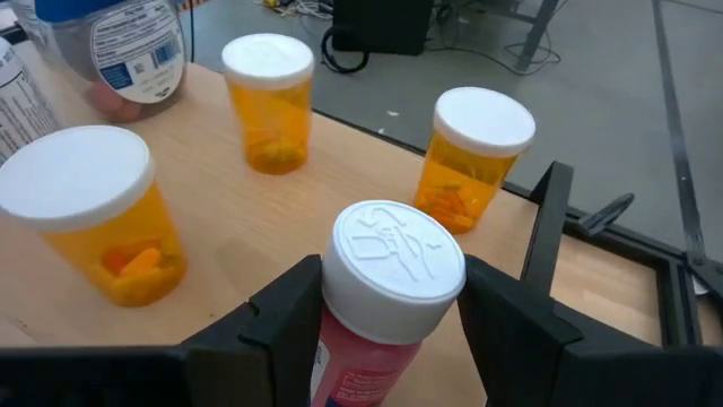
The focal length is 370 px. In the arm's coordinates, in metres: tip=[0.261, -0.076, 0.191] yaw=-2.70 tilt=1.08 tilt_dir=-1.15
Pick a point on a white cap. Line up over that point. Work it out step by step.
White cap: pixel (395, 254)
Spot straight below the gripper: (393, 268)
Offset right in the image ≈ -0.001 m
Offset up in the image ≈ -0.004 m
Image right, in the arm's axes = (cos(yaw), sin(yaw)) = (cos(-2.70), sin(-2.70)) = (-0.904, -0.427)
Image up, in the arm's axes = (-sin(yaw), cos(yaw)) = (0.427, -0.904)
Move = offset right · image right + offset up · image up = -0.001 · (-0.904, -0.427) + (-0.004) · (0.427, -0.904) = (-0.001, 0.004) m
Target = tip + move = (0.261, -0.076) + (-0.001, 0.004) = (0.260, -0.072) m
Length of the move = √((-0.001)² + 0.004²) = 0.004 m
Lined up already (within 0.02 m)? 0.004 < 0.02, so yes
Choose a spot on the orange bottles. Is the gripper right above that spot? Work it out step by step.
Orange bottles: pixel (475, 140)
Spot straight below the gripper: (393, 268)
Offset right in the image ≈ 0.040 m
Offset up in the image ≈ 0.068 m
Image right, in the arm's axes = (cos(yaw), sin(yaw)) = (cos(-2.70), sin(-2.70)) = (-0.904, -0.427)
Image up, in the arm's axes = (-sin(yaw), cos(yaw)) = (0.427, -0.904)
Move = offset right · image right + offset up · image up = 0.040 · (-0.904, -0.427) + 0.068 · (0.427, -0.904) = (-0.007, -0.079) m
Target = tip + move = (0.261, -0.076) + (-0.007, -0.079) = (0.254, -0.155) m
Length of the move = √((-0.007)² + (-0.079)²) = 0.079 m
Lined up (within 0.02 m)? 0.079 ≥ 0.02, so no
